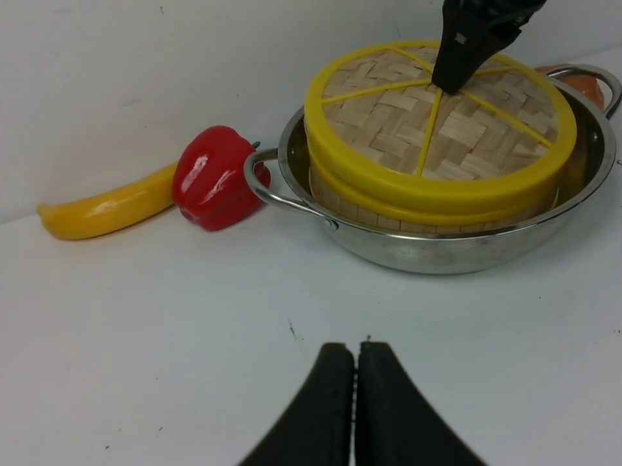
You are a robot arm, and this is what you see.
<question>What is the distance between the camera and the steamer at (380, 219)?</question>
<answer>The steamer at (380, 219) has a depth from the camera of 43.2 centimeters.</answer>
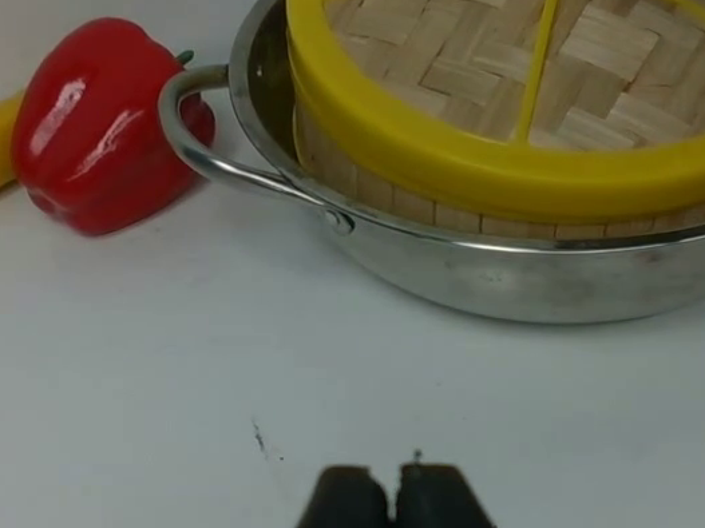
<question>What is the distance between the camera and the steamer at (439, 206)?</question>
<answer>The steamer at (439, 206) has a depth from the camera of 43.5 centimeters.</answer>
